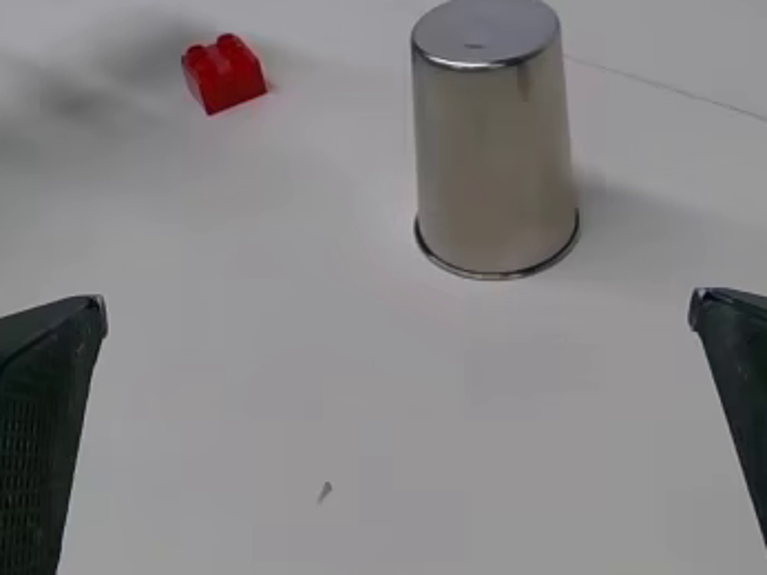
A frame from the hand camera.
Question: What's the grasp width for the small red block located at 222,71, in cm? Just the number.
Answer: 3.3

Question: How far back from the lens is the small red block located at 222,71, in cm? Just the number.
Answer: 40.3

